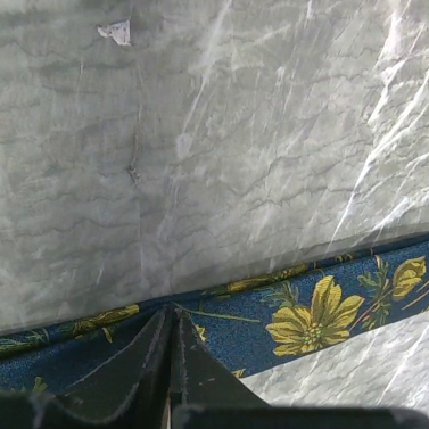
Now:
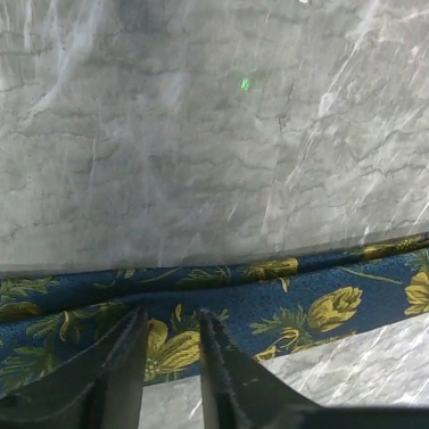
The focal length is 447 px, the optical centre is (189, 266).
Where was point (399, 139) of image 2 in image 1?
[287, 165]
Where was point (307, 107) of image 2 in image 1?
[162, 153]
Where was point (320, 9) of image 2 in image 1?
[147, 48]
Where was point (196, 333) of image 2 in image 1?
hidden
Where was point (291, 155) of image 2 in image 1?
[156, 205]
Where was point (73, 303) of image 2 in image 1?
out of view
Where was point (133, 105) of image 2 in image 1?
out of view
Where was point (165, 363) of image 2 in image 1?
out of view
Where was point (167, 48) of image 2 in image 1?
out of view
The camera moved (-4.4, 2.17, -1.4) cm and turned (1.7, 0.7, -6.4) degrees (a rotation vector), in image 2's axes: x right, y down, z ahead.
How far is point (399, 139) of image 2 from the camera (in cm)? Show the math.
In image 1: (287, 165)
Lens distortion: small
Corrected for the turn = (287, 165) rotated by (-1.7, -0.7, 6.4) degrees = (291, 190)
Parallax in x = 291 − 399 = -108 px
Pixels from centre = 291 − 189 = 102 px
Depth = (focal length × move right − pixels from centre × move ahead) ÷ parallax = (447 × (-4.4) − 102 × (-1.4)) ÷ (-108) = (-1966.8 − (-142.8)) ÷ (-108) = -1824 ÷ (-108) = 16.9 cm
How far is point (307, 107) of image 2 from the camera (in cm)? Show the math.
In image 1: (162, 153)
Lens distortion: small
Corrected for the turn = (162, 153) rotated by (-1.7, -0.7, 6.4) degrees = (169, 164)
Parallax in x = 169 − 307 = -138 px
Pixels from centre = 169 − 189 = -20 px
Depth = (focal length × move right − pixels from centre × move ahead) ÷ parallax = (447 × (-4.4) − (-20) × (-1.4)) ÷ (-138) = (-1966.8 − 28) ÷ (-138) = -1994.8 ÷ (-138) = 14.5 cm
